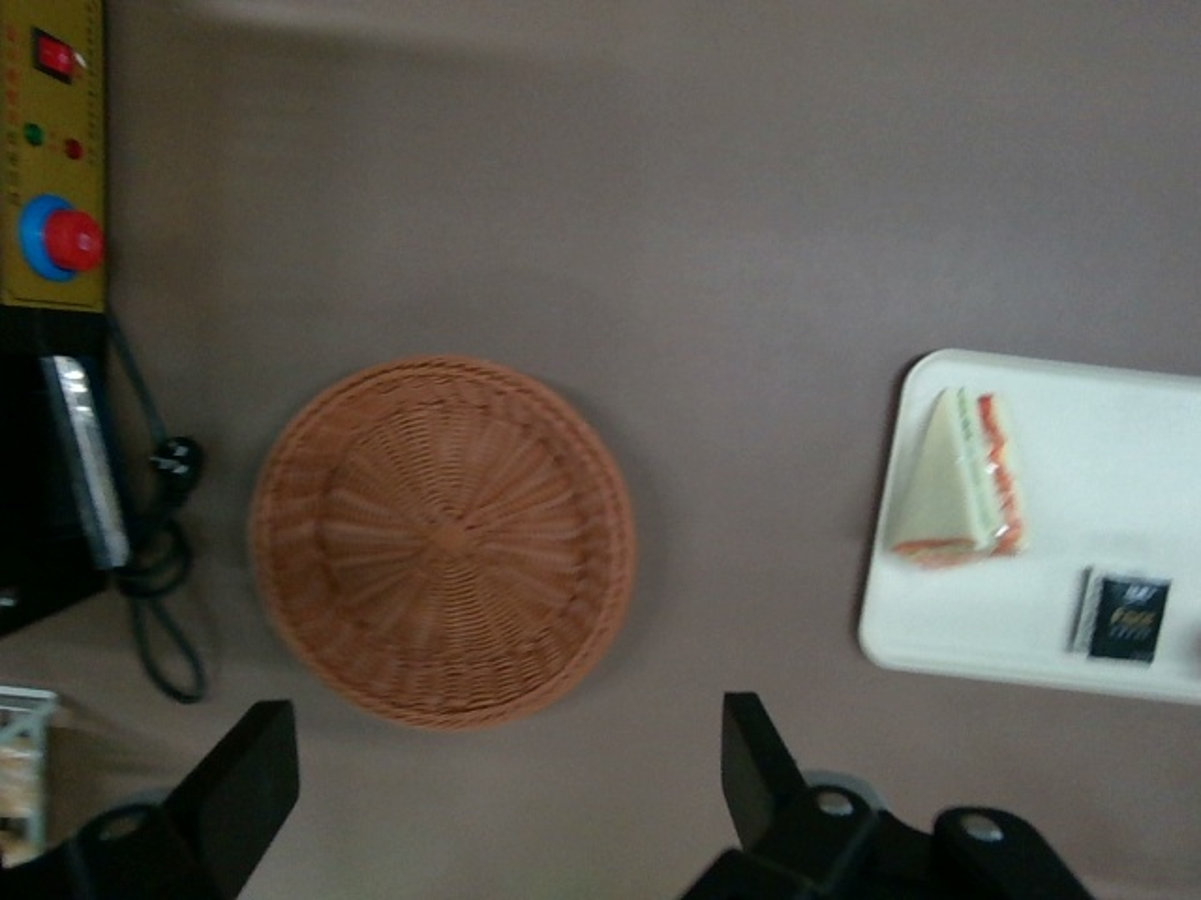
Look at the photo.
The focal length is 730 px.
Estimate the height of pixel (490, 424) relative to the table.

Approx. 1.6 centimetres.

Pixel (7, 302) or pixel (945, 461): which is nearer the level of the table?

Pixel (945, 461).

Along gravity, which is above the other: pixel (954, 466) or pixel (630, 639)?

Pixel (954, 466).

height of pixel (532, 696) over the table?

Approx. 5.6 centimetres.

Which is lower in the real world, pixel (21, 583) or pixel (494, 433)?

Pixel (494, 433).

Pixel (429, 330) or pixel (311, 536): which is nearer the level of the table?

Pixel (429, 330).

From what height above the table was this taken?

Approx. 59.0 centimetres.

